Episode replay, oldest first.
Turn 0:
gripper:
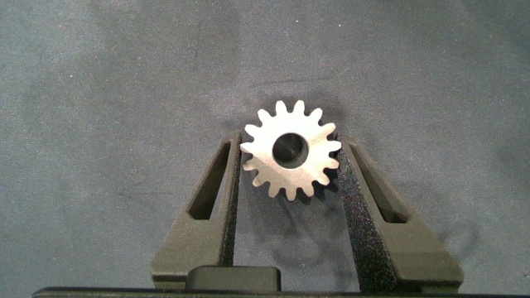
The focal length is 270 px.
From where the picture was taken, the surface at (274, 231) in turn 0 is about 14.2 centimeters away.
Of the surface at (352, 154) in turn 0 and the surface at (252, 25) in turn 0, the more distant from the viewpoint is the surface at (252, 25) in turn 0.
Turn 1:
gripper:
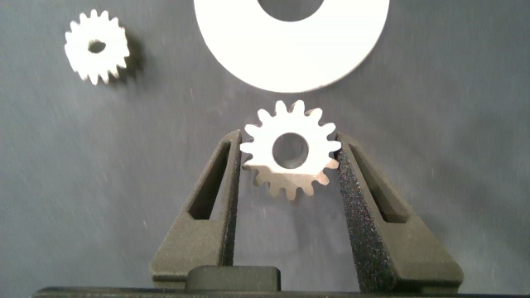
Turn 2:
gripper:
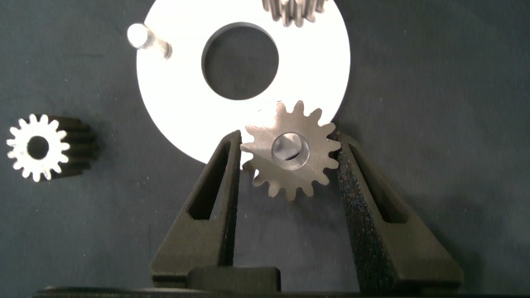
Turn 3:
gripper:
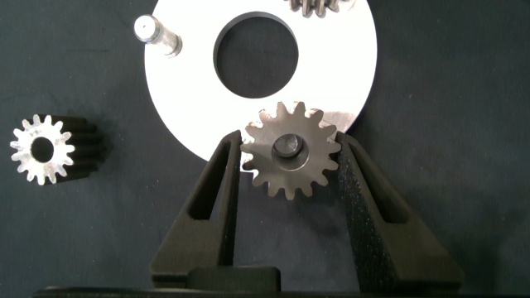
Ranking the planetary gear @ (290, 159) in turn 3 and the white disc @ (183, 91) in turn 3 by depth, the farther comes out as the white disc.
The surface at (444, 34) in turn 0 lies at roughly 13.2 centimeters from the camera.
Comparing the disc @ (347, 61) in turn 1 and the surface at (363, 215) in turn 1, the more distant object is the disc @ (347, 61) in turn 1.
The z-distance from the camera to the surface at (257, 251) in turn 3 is 17.2 centimeters.
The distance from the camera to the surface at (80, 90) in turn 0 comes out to 13.3 centimeters.
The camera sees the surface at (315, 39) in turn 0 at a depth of 13.1 centimeters.
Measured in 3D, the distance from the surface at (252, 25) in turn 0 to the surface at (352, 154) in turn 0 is 7.8 centimeters.
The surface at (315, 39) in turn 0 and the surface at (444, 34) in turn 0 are 6.4 centimeters apart.
